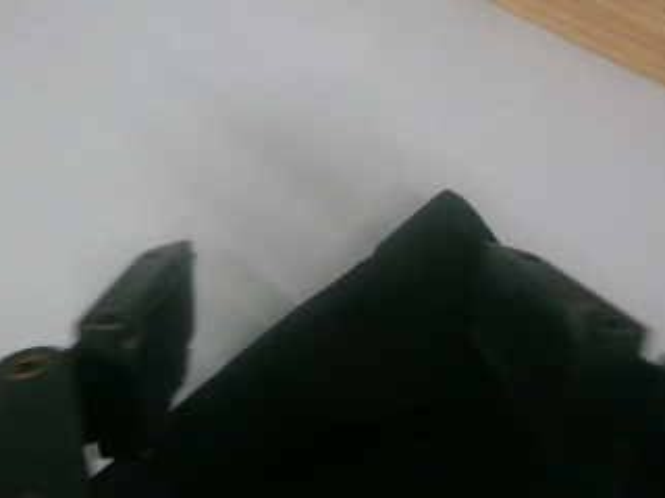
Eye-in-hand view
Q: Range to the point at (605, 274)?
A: About 0.141 m.
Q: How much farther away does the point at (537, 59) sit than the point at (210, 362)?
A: About 0.085 m.
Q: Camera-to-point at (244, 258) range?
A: About 0.132 m.
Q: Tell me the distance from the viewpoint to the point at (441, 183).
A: About 0.151 m.
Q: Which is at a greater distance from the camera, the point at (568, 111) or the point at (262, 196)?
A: The point at (568, 111).
